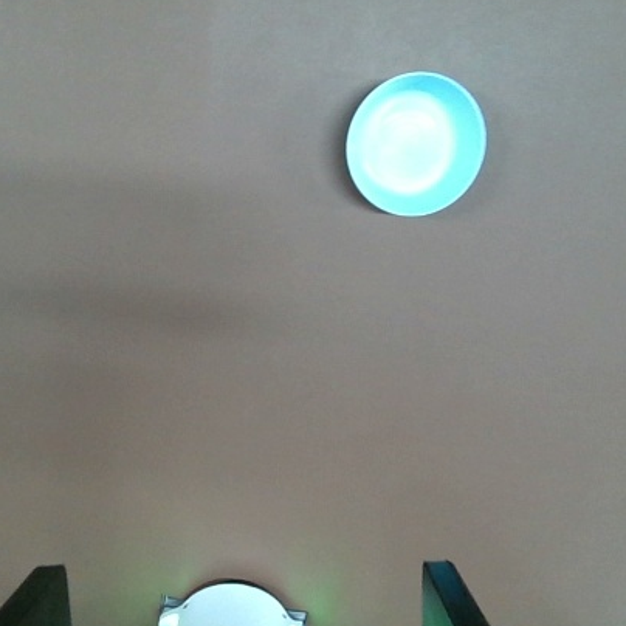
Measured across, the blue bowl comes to 0.123 m.
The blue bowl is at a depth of 0.547 m.
